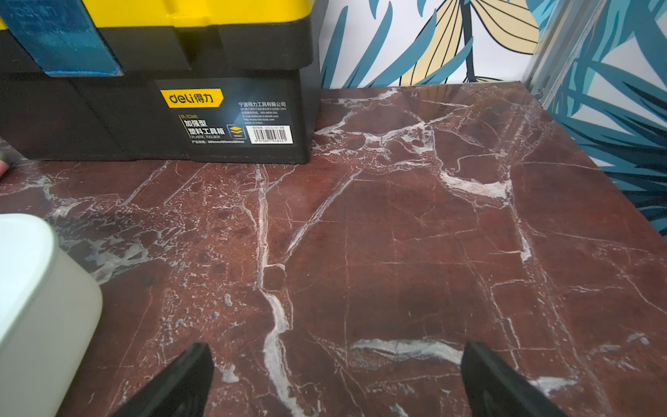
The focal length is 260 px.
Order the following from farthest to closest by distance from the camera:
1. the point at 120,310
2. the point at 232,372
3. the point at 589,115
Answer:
1. the point at 589,115
2. the point at 120,310
3. the point at 232,372

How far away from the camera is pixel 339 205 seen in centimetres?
24.9

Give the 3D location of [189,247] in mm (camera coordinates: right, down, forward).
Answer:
(-122, 31, 227)

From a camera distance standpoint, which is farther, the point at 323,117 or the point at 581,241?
the point at 323,117

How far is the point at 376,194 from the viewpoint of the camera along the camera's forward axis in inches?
10.00

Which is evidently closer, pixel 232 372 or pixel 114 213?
pixel 232 372

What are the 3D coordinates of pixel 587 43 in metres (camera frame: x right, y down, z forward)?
(0.333, -0.201, 0.340)

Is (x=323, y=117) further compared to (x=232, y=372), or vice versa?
(x=323, y=117)

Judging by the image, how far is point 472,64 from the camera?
1.312ft

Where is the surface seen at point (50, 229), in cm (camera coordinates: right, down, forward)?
(-16.9, 1.1, 15.9)

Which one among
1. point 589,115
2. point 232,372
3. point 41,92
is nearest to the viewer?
point 232,372

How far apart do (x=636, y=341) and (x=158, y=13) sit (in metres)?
0.366

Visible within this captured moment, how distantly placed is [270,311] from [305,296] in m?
0.026

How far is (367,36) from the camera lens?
14.67 inches

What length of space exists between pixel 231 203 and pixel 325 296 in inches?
5.03

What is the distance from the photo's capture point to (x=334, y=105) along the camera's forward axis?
357mm

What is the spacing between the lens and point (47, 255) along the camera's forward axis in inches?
5.82

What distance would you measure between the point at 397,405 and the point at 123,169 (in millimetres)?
337

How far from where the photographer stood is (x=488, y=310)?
183mm

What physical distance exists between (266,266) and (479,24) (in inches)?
16.17

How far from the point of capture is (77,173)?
0.294m

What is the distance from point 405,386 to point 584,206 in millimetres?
220

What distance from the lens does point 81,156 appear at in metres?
0.297
